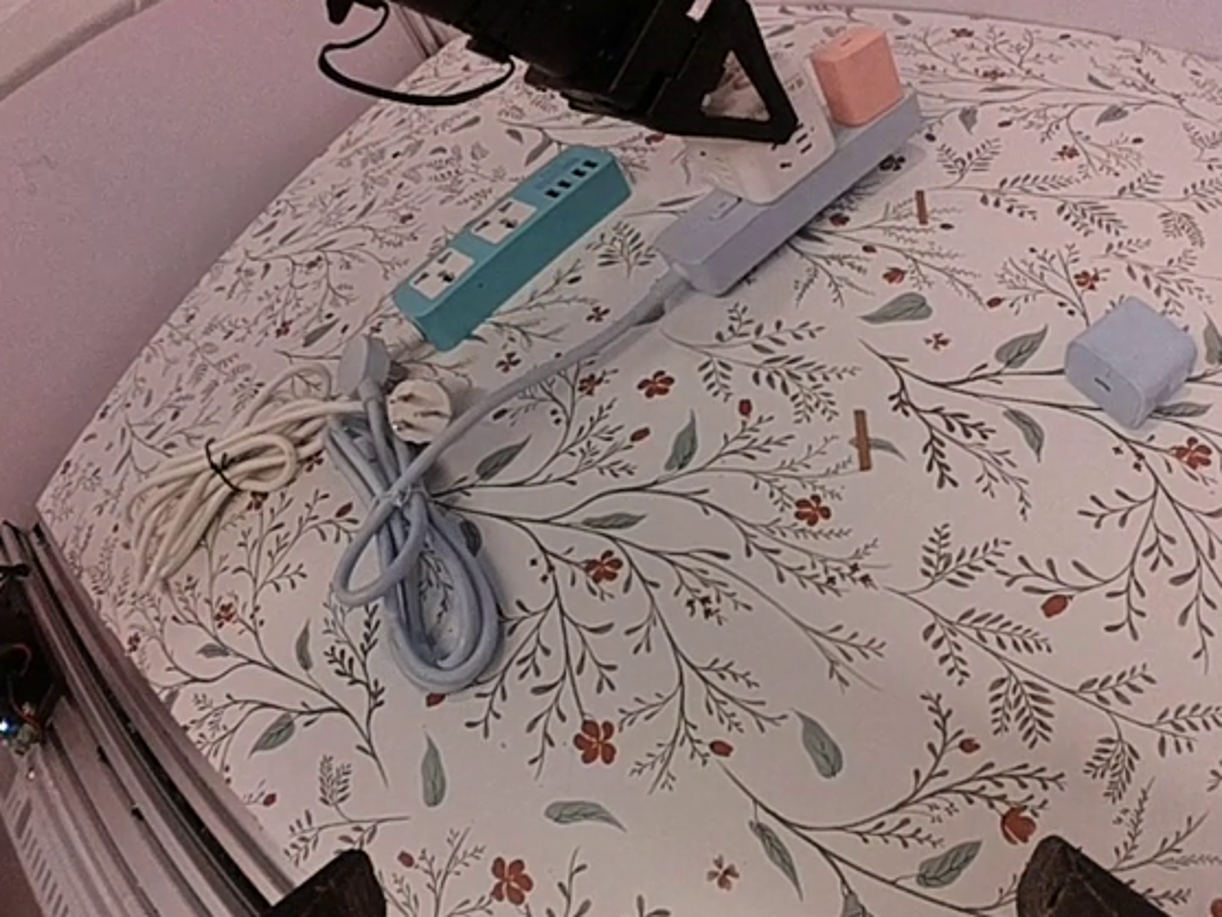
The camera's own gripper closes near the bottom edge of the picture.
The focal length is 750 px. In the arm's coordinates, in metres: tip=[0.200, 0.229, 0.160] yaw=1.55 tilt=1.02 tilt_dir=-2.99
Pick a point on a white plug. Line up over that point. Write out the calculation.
White plug: pixel (760, 172)
Where the gripper would land: (829, 913)
Error right in the image ≈ 0.010 m (measured in the arm's xy plane; from this camera angle, the point appears left of the landing spot)
Error up in the image ≈ 0.305 m
Image right, in the arm's axes = (cos(yaw), sin(yaw)) = (cos(1.55), sin(1.55)) = (0.021, 1.000)
Image up, in the arm's axes = (-sin(yaw), cos(yaw)) = (-1.000, 0.021)
Move = error right · image right + error up · image up = 0.010 · (0.021, 1.000) + 0.305 · (-1.000, 0.021) = (-0.305, 0.016) m
Goal = tip + move = (0.200, 0.229) + (-0.305, 0.016) = (-0.105, 0.245) m
Length of the move = √((-0.305)² + 0.016²) = 0.305 m
Lined up before moving (within 0.02 m)? 0.305 ≥ 0.02, so no
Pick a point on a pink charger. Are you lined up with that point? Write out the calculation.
Pink charger: pixel (856, 69)
Where the gripper would land: (829, 913)
Error right in the image ≈ 0.069 m
Error up in the image ≈ 0.366 m
Image right, in the arm's axes = (cos(yaw), sin(yaw)) = (cos(1.55), sin(1.55)) = (0.021, 1.000)
Image up, in the arm's axes = (-sin(yaw), cos(yaw)) = (-1.000, 0.021)
Move = error right · image right + error up · image up = 0.069 · (0.021, 1.000) + 0.366 · (-1.000, 0.021) = (-0.365, 0.077) m
Goal = tip + move = (0.200, 0.229) + (-0.365, 0.077) = (-0.165, 0.306) m
Length of the move = √((-0.365)² + 0.077²) = 0.373 m
Lined up (within 0.02 m)? 0.373 ≥ 0.02, so no
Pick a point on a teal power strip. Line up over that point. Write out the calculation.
Teal power strip: pixel (569, 198)
Where the gripper would land: (829, 913)
Error right in the image ≈ -0.108 m
Error up in the image ≈ 0.378 m
Image right, in the arm's axes = (cos(yaw), sin(yaw)) = (cos(1.55), sin(1.55)) = (0.021, 1.000)
Image up, in the arm's axes = (-sin(yaw), cos(yaw)) = (-1.000, 0.021)
Move = error right · image right + error up · image up = -0.108 · (0.021, 1.000) + 0.378 · (-1.000, 0.021) = (-0.380, -0.100) m
Goal = tip + move = (0.200, 0.229) + (-0.380, -0.100) = (-0.180, 0.129) m
Length of the move = √((-0.380)² + (-0.100)²) = 0.393 m
Lined up before moving (within 0.02 m)? 0.393 ≥ 0.02, so no
